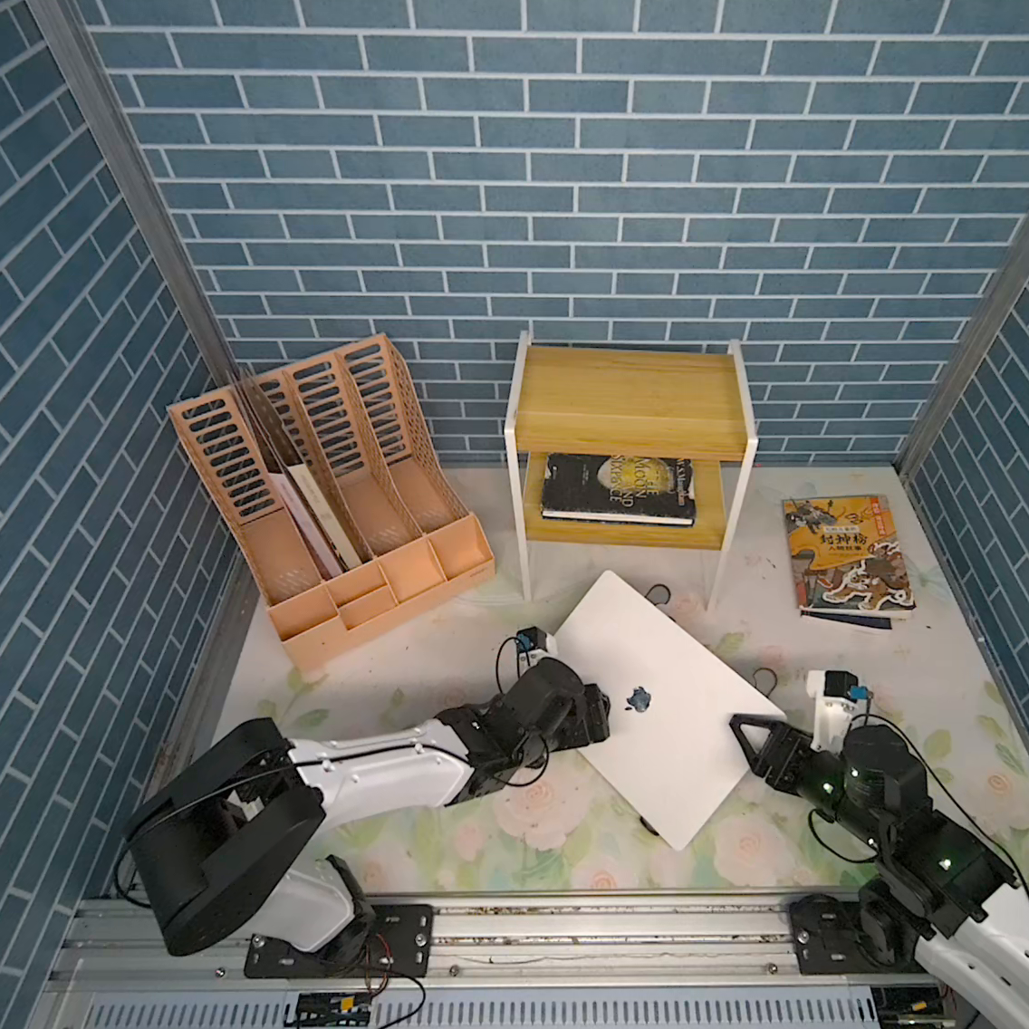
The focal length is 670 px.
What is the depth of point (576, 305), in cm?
101.5
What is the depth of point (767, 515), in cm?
117.3
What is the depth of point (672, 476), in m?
0.976
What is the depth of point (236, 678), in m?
0.964
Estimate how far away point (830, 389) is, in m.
1.145
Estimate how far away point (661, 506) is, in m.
0.935
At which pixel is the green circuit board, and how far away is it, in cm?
(306, 1011), 73.1 cm
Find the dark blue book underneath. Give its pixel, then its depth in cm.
(852, 619), 102.2 cm
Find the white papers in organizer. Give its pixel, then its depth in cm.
(331, 547), 92.7 cm
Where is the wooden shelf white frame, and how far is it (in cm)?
(694, 405), 84.2 cm
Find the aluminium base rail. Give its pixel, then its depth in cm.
(536, 943), 76.4 cm
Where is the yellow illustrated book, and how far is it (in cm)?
(846, 553), 108.5 cm
